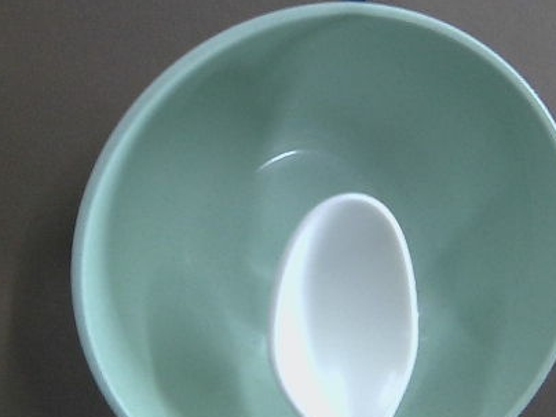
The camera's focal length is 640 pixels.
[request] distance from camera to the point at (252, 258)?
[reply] roughly 8 inches
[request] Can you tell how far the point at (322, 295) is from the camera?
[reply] roughly 6 inches
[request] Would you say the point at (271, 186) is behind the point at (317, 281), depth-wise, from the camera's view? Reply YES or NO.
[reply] YES
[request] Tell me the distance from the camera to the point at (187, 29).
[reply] roughly 8 inches
